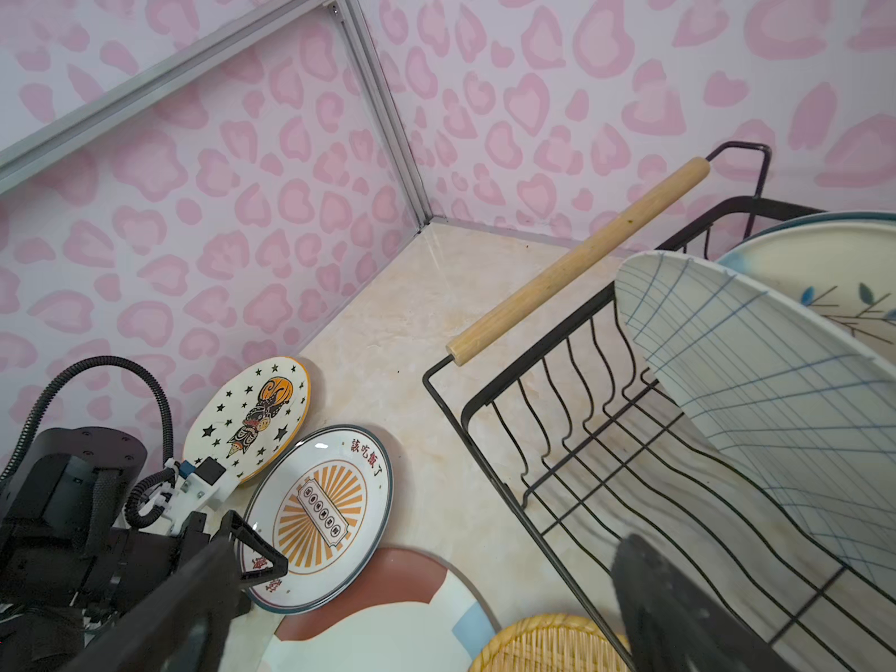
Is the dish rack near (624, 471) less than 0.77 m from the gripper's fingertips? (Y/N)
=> Y
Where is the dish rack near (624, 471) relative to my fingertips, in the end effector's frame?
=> right 0.196 m, then down 0.180 m, then forward 0.210 m
